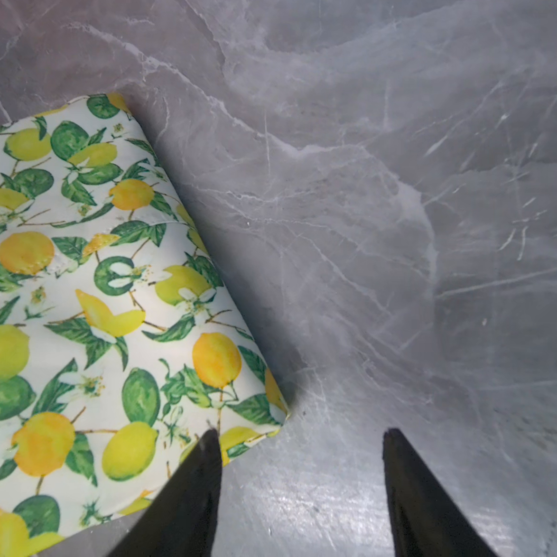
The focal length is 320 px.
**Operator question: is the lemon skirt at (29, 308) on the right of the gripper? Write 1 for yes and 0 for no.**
0

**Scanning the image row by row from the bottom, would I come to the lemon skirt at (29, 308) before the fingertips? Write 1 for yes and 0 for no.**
0

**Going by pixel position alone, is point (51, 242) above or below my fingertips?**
above

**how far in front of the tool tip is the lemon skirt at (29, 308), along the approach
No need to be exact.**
approx. 3 in

